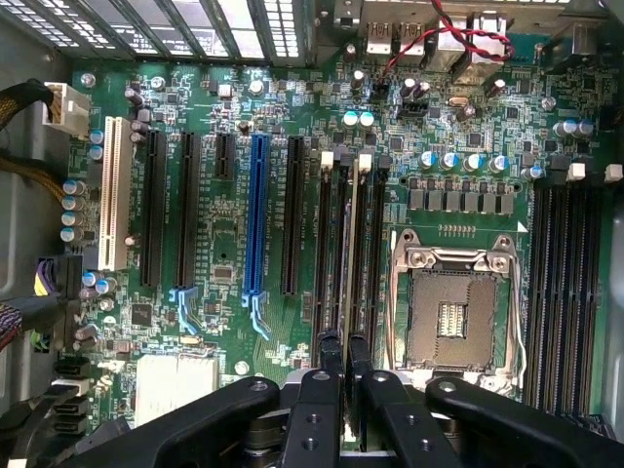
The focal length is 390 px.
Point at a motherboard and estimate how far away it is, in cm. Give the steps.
Location: (302, 204)
Edge pixels: (67, 245), (536, 216)
Span in pixels = √((536 − 67)² + (245 − 216)²) = 470 px
True span ≈ 27.5 cm
Depth = focal length × true span ÷ span in pixels = 390 × 27.5 ÷ 470 = 22.8 cm
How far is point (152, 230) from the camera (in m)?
0.22
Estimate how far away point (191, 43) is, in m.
0.20
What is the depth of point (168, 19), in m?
0.18
